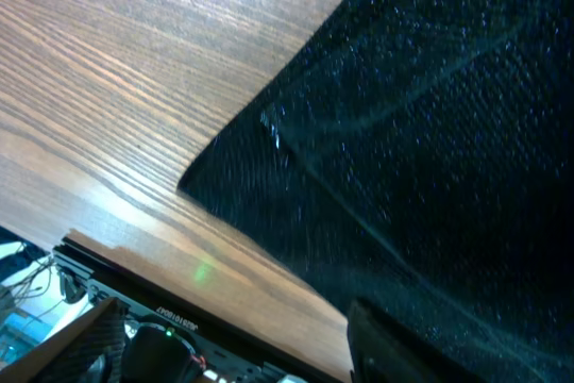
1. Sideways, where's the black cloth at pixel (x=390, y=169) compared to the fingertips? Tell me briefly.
Probably 7.6 cm right.
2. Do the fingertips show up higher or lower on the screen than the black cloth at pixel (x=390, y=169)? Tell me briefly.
The fingertips are lower in the shot.
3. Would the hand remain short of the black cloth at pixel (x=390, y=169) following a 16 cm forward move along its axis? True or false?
false
